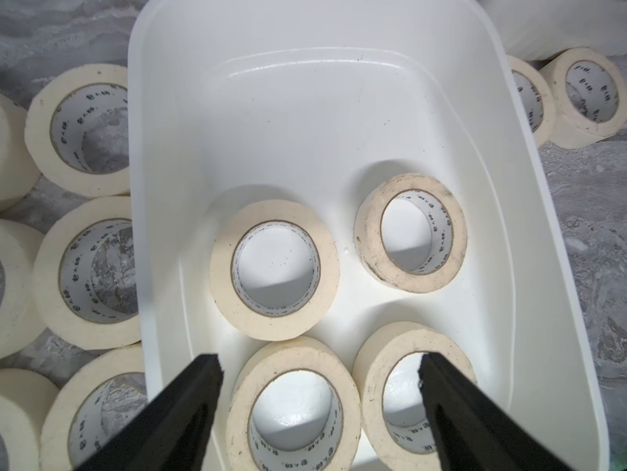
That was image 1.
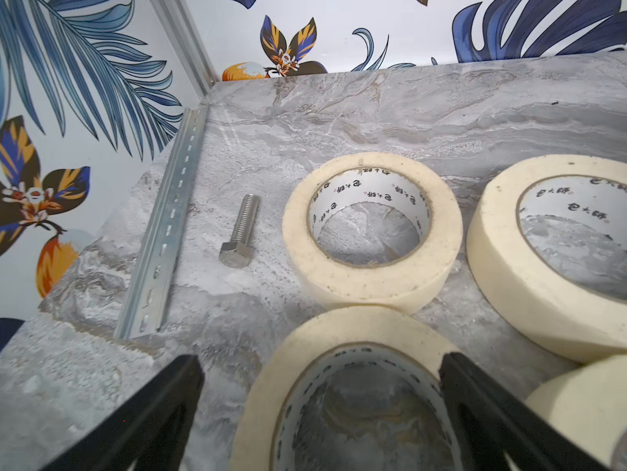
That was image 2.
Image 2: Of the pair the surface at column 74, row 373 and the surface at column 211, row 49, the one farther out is the surface at column 211, row 49.
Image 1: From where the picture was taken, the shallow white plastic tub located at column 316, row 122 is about 0.29 m away.
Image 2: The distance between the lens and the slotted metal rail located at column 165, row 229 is 0.25 m.
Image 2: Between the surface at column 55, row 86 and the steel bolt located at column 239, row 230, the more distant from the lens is the surface at column 55, row 86.
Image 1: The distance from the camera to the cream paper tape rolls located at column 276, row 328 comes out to 0.23 m.
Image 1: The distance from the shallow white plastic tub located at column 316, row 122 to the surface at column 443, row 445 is 0.28 m.
